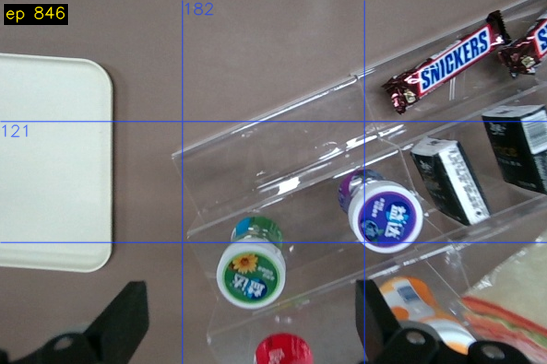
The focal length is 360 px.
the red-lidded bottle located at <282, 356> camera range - 28.3 centimetres
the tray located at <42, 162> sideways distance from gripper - 28.7 centimetres to the left
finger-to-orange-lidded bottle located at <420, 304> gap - 16.4 centimetres
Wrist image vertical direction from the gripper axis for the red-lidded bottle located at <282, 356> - down
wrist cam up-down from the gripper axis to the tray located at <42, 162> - 1.5 centimetres up
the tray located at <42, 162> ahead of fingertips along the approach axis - 29.1 centimetres
